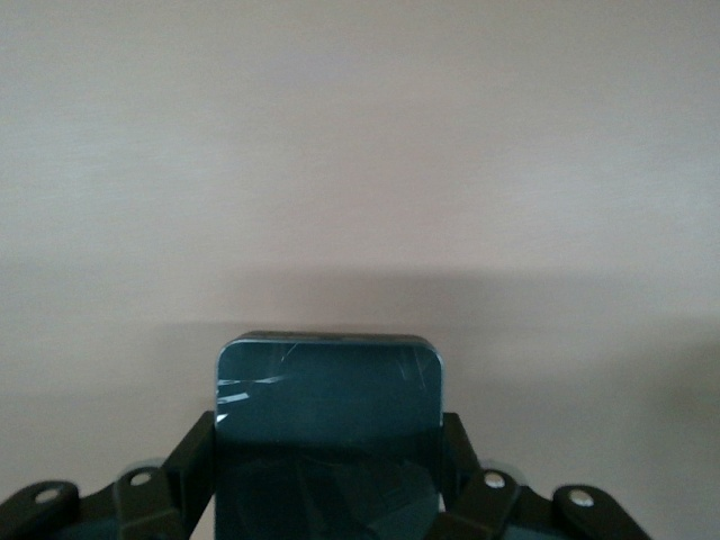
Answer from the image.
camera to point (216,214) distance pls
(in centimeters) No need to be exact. 20 centimeters.
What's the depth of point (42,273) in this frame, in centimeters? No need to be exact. 20 centimeters from the camera.
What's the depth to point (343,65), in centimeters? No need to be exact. Looks like 20 centimeters.
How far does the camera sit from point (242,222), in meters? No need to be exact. Roughly 0.20 meters from the viewpoint.
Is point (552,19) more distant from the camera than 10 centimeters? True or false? True
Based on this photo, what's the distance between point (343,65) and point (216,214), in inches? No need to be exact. Looks like 4 inches.
